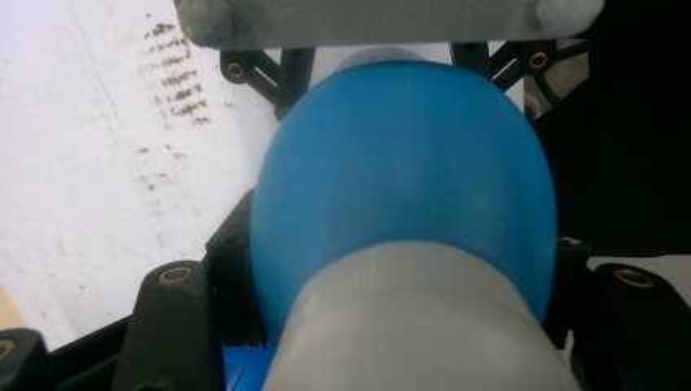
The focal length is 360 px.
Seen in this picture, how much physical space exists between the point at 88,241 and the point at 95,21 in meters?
0.192

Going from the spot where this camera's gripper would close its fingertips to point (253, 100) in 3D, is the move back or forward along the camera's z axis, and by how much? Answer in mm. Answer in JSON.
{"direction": "forward", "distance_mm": 144}

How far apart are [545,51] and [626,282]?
0.074 meters

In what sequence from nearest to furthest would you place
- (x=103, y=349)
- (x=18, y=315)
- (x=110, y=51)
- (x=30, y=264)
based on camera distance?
1. (x=103, y=349)
2. (x=110, y=51)
3. (x=30, y=264)
4. (x=18, y=315)

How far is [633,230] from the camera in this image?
365 millimetres

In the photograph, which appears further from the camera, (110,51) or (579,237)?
(579,237)

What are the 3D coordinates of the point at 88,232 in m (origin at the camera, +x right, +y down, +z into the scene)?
(-0.235, 0.033, 0.321)

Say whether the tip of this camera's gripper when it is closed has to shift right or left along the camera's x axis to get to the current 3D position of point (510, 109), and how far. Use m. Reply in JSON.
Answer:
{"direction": "right", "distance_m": 0.025}

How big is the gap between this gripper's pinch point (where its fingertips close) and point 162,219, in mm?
256

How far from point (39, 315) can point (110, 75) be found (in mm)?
281

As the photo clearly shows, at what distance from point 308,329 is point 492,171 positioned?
1.80 inches

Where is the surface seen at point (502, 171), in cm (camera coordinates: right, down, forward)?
(3.1, -0.5, 7.0)

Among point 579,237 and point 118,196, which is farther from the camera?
point 579,237

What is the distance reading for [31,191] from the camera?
311 millimetres

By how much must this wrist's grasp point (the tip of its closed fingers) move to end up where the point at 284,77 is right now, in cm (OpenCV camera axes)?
(-3.0, -4.8, 0.7)

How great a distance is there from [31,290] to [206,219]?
22.4 cm

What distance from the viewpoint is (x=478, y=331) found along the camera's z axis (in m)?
0.045

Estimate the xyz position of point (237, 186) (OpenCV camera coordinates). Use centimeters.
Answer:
(-8.8, -0.8, 28.5)

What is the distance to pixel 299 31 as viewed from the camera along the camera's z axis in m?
0.063

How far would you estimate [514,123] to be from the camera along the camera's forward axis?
0.242 feet

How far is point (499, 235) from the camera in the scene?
6.8 centimetres

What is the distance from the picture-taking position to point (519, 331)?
0.047 metres

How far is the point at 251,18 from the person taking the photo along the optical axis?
61 millimetres

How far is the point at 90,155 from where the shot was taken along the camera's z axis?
291 millimetres

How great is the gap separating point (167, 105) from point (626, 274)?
28.7 centimetres

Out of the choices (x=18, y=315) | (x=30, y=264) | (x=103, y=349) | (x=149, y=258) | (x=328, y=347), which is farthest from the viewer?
(x=18, y=315)
